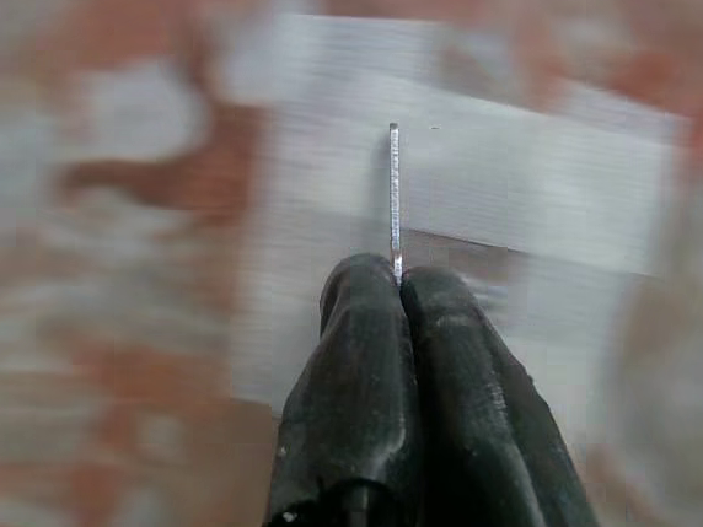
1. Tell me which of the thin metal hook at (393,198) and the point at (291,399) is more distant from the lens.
the thin metal hook at (393,198)
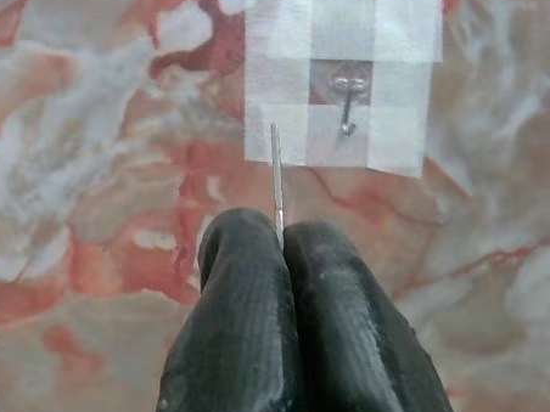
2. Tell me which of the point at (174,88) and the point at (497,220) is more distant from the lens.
the point at (497,220)
